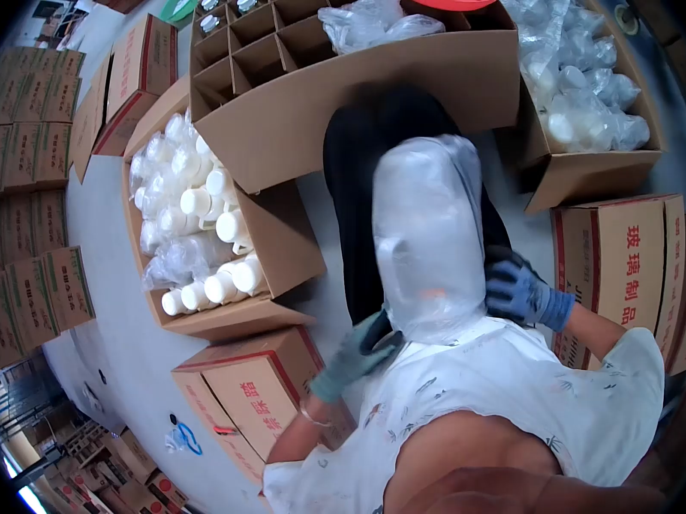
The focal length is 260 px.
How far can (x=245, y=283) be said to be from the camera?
656mm

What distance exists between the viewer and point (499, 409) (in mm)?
159

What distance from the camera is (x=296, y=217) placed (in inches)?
31.46

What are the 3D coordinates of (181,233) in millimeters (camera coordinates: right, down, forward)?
(-559, -82, 783)

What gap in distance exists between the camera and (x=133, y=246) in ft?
2.67

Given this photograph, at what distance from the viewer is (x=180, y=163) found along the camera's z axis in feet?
2.10

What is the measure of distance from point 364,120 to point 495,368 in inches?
15.08

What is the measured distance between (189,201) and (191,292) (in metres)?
0.28

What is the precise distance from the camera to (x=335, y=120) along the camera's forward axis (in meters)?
0.37

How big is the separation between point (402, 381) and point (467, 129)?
46.1 cm

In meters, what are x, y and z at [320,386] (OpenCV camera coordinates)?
(-0.033, 0.186, 0.346)

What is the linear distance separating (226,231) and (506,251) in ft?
2.02

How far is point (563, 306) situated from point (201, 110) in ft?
2.50

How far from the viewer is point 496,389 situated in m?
0.19

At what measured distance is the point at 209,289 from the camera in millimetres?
686

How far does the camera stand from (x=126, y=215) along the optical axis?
0.80m

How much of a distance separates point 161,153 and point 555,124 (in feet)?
3.79

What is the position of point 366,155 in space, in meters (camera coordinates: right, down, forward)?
(0.037, -0.158, 0.387)
